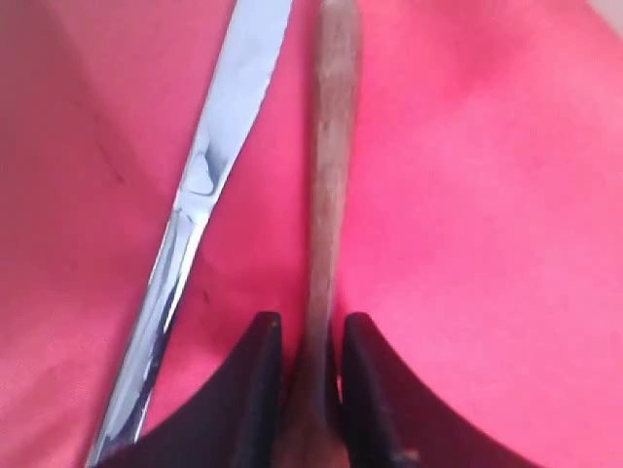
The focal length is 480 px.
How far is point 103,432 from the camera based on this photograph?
120mm

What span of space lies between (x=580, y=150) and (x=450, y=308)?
2.24 inches

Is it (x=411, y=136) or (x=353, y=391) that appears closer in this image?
(x=353, y=391)

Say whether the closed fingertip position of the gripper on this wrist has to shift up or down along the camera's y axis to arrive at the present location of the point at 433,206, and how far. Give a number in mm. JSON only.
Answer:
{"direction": "up", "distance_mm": 34}

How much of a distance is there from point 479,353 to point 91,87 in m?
0.132

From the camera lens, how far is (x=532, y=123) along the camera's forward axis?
0.135 metres

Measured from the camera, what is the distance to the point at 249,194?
13.5cm

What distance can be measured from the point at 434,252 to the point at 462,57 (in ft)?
0.190

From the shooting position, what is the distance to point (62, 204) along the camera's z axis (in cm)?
13.4

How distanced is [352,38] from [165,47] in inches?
2.20

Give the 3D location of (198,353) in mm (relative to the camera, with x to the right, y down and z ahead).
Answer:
(-29, 36, 125)

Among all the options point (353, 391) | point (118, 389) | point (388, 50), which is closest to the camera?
point (353, 391)

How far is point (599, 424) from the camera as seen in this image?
0.120 m

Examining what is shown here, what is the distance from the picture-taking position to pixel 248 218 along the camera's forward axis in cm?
13.3

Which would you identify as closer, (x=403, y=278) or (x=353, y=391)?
(x=353, y=391)

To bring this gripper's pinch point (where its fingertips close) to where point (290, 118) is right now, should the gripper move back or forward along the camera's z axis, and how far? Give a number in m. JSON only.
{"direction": "forward", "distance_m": 0.020}

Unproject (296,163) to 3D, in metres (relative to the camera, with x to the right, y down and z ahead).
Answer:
(-0.004, -0.015, 0.137)

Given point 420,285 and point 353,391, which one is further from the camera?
point 420,285

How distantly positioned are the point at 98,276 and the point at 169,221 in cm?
2.3

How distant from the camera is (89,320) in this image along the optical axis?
12.7 centimetres

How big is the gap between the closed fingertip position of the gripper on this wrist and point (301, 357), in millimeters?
4

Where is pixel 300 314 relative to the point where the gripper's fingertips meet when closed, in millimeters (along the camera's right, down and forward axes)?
(-2, -6, 7)

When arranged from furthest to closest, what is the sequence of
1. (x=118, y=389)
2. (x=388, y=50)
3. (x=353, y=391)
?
(x=388, y=50), (x=118, y=389), (x=353, y=391)

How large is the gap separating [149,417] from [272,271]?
47 mm

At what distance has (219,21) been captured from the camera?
0.147 meters

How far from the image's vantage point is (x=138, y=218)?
0.133 m

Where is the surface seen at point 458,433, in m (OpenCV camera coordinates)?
(0.021, 0.031, 0.069)
